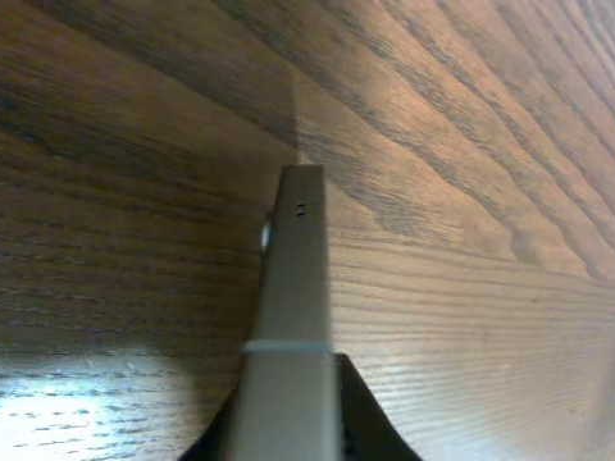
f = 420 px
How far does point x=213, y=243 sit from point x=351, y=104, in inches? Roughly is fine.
2
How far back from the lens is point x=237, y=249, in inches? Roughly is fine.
4
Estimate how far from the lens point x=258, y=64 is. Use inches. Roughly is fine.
3
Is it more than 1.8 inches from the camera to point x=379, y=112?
Yes
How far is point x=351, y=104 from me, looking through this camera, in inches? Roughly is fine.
4
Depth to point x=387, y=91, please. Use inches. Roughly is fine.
4
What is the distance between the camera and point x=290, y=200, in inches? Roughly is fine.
3
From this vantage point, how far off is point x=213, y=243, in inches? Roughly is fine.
4
